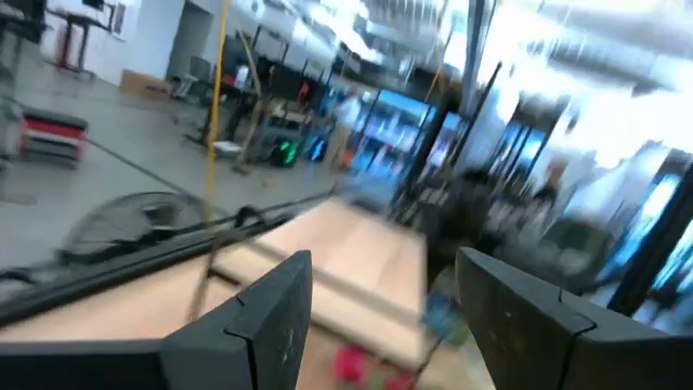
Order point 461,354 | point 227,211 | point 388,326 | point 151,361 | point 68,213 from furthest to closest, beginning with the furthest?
point 227,211
point 68,213
point 461,354
point 388,326
point 151,361

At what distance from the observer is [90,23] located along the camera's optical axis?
4799mm

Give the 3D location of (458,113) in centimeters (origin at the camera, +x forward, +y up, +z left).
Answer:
(135.8, 33.1, -42.5)

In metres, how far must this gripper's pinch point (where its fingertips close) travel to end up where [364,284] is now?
0.267

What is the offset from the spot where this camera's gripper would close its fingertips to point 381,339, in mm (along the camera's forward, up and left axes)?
(179, -98, -17)

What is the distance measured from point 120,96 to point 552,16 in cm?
573.4

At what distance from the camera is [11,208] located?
1942mm

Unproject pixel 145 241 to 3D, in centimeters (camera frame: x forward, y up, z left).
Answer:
(144.8, -17.7, 84.7)

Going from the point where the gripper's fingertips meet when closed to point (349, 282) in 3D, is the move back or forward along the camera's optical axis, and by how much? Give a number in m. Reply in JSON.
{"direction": "forward", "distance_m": 0.250}

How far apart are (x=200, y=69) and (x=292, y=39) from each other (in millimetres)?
1527

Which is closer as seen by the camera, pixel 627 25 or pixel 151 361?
pixel 151 361

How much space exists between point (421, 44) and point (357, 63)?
887mm

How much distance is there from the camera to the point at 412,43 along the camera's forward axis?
4659mm

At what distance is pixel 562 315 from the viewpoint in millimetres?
63

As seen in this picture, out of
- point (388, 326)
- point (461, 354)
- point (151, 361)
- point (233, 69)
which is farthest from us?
point (233, 69)

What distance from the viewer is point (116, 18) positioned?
4.899 metres

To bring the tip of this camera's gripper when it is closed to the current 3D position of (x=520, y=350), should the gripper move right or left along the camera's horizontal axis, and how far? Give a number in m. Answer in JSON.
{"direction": "right", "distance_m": 0.026}

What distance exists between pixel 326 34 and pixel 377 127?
1469mm

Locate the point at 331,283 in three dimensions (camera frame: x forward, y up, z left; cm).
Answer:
(34.2, -8.3, 1.7)

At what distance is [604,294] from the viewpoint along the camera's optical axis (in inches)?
28.24

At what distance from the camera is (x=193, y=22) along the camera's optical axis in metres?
5.187

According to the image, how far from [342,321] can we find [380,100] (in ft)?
15.850

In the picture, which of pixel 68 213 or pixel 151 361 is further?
pixel 68 213

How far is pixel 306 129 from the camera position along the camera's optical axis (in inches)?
203.26

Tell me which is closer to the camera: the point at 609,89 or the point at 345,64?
the point at 609,89

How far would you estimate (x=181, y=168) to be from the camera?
3.708 metres

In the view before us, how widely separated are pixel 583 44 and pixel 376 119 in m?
2.486
